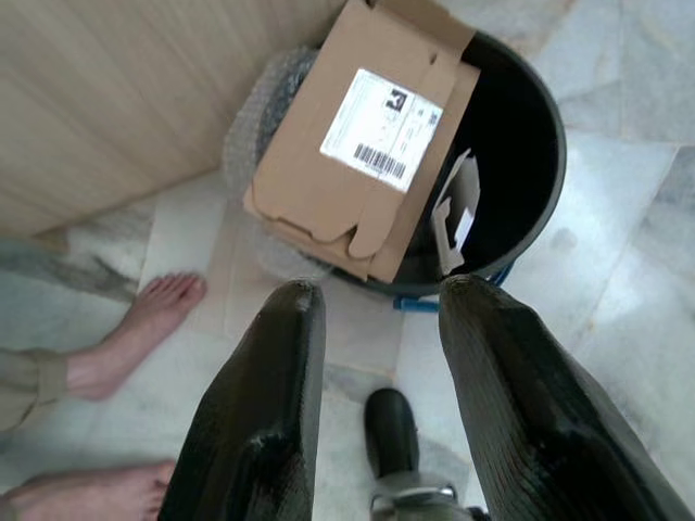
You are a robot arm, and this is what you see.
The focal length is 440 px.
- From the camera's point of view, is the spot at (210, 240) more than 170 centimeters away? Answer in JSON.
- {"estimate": false}
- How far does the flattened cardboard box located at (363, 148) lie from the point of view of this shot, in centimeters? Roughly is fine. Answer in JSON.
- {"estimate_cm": 43}
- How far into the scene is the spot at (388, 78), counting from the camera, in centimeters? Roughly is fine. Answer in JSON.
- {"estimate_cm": 45}
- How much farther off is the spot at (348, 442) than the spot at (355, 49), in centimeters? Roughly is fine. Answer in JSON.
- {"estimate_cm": 19}
